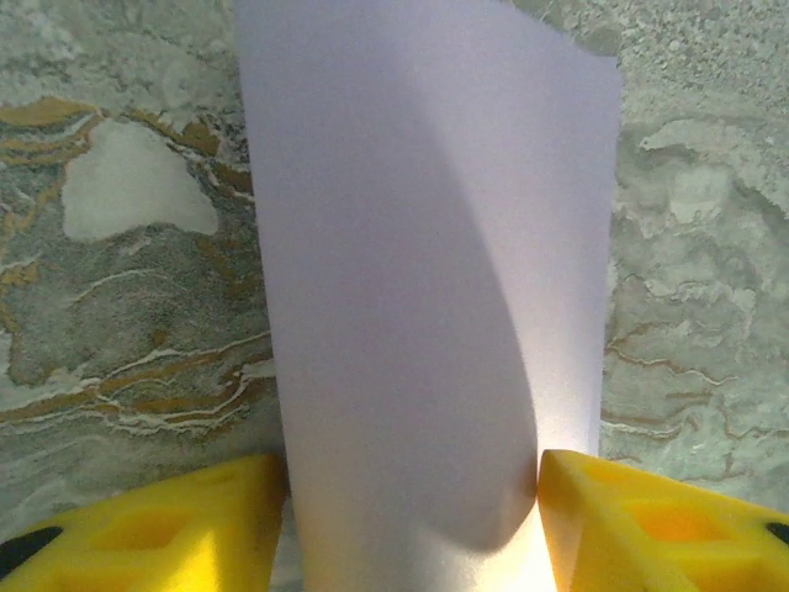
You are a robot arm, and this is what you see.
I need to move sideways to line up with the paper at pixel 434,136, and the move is 0.4 cm right.
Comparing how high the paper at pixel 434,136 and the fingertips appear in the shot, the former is higher.
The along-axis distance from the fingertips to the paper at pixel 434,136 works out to 1.4 cm.
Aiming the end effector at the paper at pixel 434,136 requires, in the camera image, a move up.
